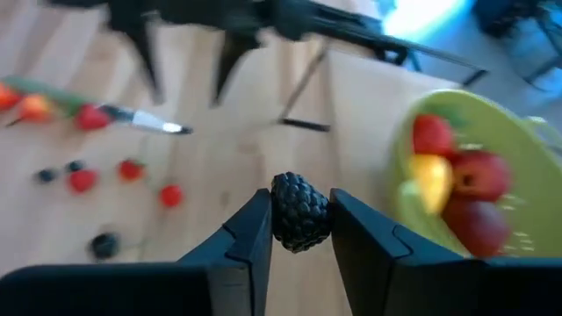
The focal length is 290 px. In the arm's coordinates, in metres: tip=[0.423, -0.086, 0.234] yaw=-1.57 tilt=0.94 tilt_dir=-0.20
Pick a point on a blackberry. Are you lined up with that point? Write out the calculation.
Blackberry: pixel (300, 211)
Where the gripper would land, going straight down: (307, 205)
Error right in the picture ≈ -0.006 m
Error up in the picture ≈ -0.006 m
Picture right, in the arm's axes = (cos(yaw), sin(yaw)) = (cos(-1.57), sin(-1.57)) = (0.001, -1.000)
Picture up, in the arm's axes = (-sin(yaw), cos(yaw)) = (1.000, 0.001)
Move = error right × picture right + error up × picture up = -0.006 × (0.001, -1.000) + (-0.006) × (1.000, 0.001) = (-0.006, 0.006) m
New position = tip + move = (0.423, -0.086) + (-0.006, 0.006) = (0.417, -0.080) m
Length of the move = √((-0.006)² + 0.006²) = 0.008 m
Lined up (within 0.02 m)? 0.008 < 0.02, so yes
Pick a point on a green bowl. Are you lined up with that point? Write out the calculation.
Green bowl: pixel (514, 149)
Where the gripper would land, going straight down: (307, 205)
Error right in the picture ≈ 0.203 m
Error up in the picture ≈ 0.089 m
Picture right, in the arm's axes = (cos(yaw), sin(yaw)) = (cos(-1.57), sin(-1.57)) = (0.001, -1.000)
Picture up, in the arm's axes = (-sin(yaw), cos(yaw)) = (1.000, 0.001)
Move = error right × picture right + error up × picture up = 0.203 × (0.001, -1.000) + 0.089 × (1.000, 0.001) = (0.089, -0.203) m
New position = tip + move = (0.423, -0.086) + (0.089, -0.203) = (0.512, -0.289) m
Length of the move = √(0.089² + (-0.203)²) = 0.222 m
Lined up (within 0.02 m)? 0.222 ≥ 0.02, so no
